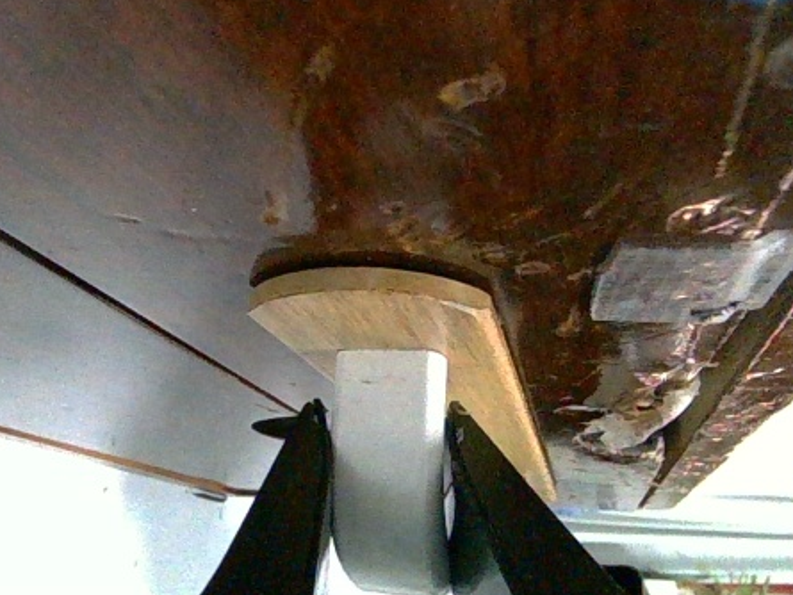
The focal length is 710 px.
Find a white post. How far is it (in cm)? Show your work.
Location: (389, 465)
Opposite edges: (391, 350), (391, 594)
Size in pixels = 594 - 350 = 244 px
Physical size ≈ 3.0 cm
Distance = focal length × physical size / size in pixels = 710 × 3.0 / 244 = 8.7 cm
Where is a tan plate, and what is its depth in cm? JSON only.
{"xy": [405, 323], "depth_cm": 8.1}
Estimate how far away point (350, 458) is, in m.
0.09
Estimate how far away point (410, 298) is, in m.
0.07
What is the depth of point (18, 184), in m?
0.07
